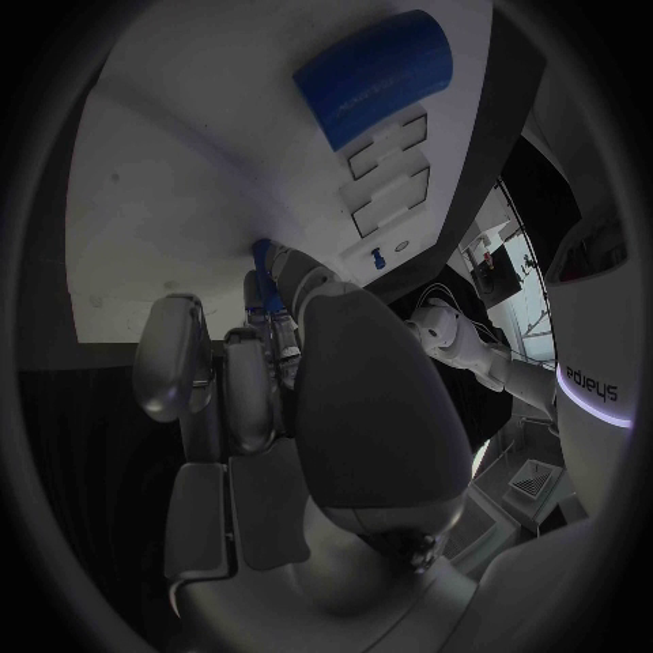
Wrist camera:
I'd like the distance from the camera to the spot at pixel (240, 263).
(1) 8.8 centimetres
(2) 12.9 centimetres
-> 2
what is distance of the spot at pixel (234, 245) to the camera
(1) 11.1 centimetres
(2) 5.6 centimetres
-> 1
At what distance from the camera does the spot at pixel (374, 162) appear?
(1) 3.1 centimetres
(2) 9.4 centimetres
(3) 1.8 centimetres
(4) 5.4 centimetres
-> 2
how far apart the spot at pixel (234, 245) and the spot at pixel (459, 272)
(1) 166.5 centimetres
(2) 76.0 centimetres
-> 1
Depth estimate for the spot at pixel (463, 210), please.
(1) 15.0 centimetres
(2) 21.8 centimetres
-> 2
Distance of the spot at pixel (308, 223) relative to the spot at pixel (240, 263)?
(1) 3.9 centimetres
(2) 6.0 centimetres
(3) 14.5 centimetres
(4) 9.3 centimetres
-> 2
which is nearer, the spot at pixel (459, 272) or the spot at pixel (408, 147)
(1) the spot at pixel (408, 147)
(2) the spot at pixel (459, 272)
-> 1
